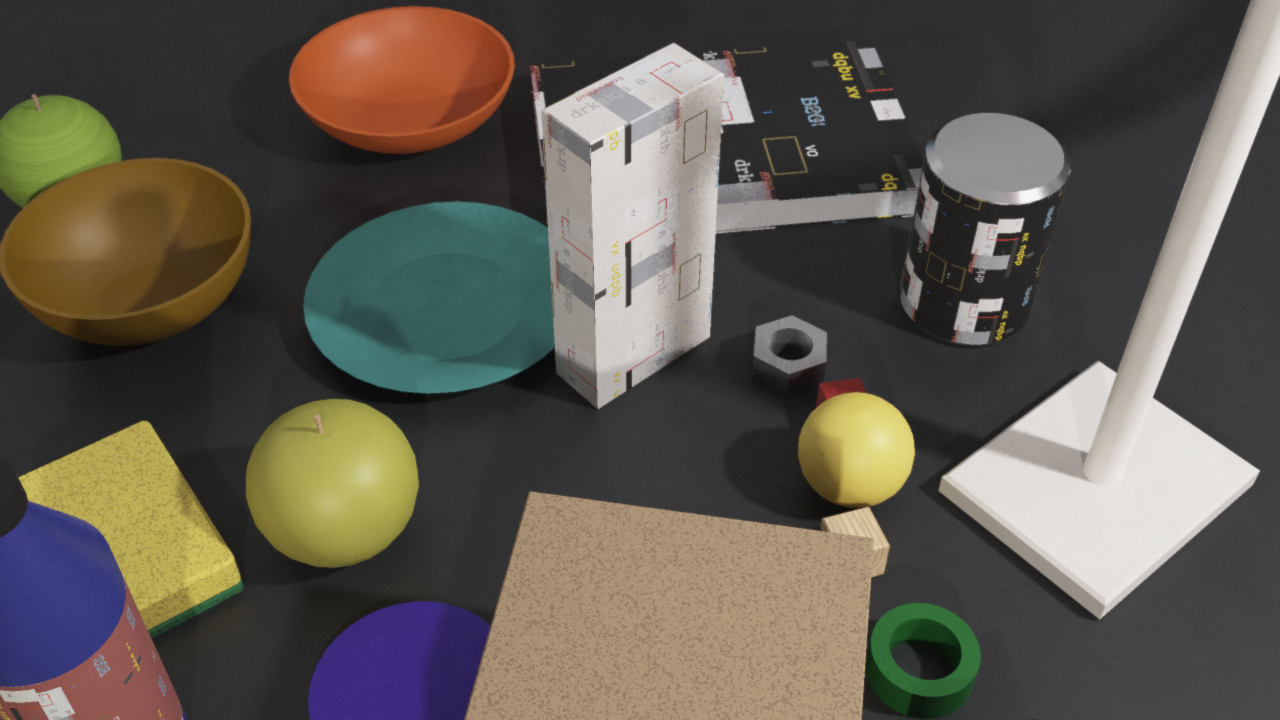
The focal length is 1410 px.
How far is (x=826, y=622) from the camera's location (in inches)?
21.55

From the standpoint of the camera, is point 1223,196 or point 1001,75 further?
point 1001,75

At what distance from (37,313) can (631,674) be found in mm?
401

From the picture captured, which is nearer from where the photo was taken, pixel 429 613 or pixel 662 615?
pixel 662 615

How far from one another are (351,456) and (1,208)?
1.221 feet

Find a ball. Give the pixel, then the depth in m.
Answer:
[856, 450], 0.670 m

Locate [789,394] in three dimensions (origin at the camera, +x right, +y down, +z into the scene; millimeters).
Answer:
(80, 18, 757)

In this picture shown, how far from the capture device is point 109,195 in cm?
82.3

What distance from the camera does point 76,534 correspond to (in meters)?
0.52

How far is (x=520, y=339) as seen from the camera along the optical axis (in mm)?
776

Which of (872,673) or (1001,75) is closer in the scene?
(872,673)

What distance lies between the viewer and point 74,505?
67.6 centimetres

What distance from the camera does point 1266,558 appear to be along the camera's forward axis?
27.10 inches

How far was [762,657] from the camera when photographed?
1.760 ft

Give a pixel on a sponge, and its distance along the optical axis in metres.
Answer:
(143, 523), 0.669 metres

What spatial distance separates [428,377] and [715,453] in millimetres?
158

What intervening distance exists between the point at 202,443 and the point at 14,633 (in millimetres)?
245

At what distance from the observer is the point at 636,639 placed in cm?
54.2

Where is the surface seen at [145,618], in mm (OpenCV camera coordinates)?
(-225, 118, 643)
